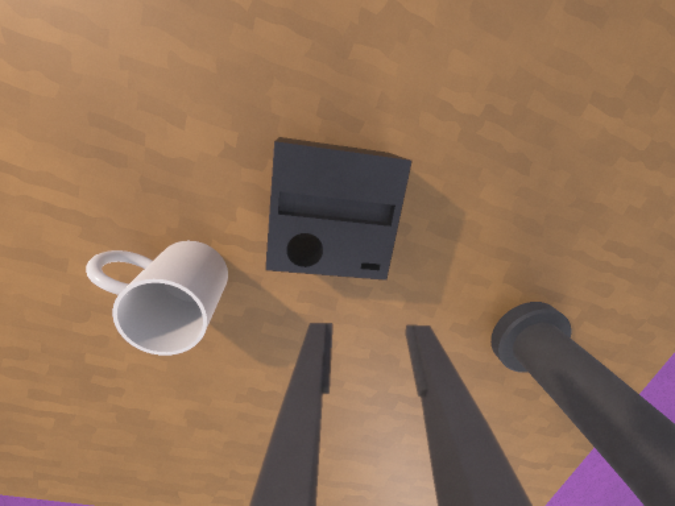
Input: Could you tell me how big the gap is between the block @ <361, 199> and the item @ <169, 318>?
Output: about 5 cm
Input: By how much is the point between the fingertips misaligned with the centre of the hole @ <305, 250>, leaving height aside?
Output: about 3 cm
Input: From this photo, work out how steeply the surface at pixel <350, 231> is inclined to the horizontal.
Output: about 0 degrees
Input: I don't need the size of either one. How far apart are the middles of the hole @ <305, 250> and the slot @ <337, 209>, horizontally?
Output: about 4 cm
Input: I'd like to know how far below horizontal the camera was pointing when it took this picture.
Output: about 68 degrees
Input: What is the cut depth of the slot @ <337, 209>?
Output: about 1 cm
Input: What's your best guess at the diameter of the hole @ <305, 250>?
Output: about 3 cm
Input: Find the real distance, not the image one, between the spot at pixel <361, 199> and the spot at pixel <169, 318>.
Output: about 21 cm
